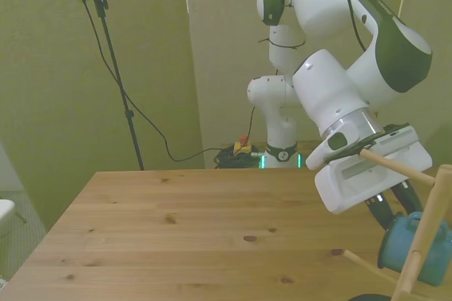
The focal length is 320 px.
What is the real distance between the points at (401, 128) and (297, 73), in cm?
20.0
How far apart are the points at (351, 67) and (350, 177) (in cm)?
21.2
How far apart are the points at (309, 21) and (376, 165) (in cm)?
35.6
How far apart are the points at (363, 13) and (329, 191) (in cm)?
32.7
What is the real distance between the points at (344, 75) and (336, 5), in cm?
18.8
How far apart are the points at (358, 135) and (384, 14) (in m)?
0.217
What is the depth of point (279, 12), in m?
0.768
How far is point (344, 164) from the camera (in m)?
0.476
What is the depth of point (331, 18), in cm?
61.9
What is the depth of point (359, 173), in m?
0.474
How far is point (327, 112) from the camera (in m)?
0.499
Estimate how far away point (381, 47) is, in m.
0.490
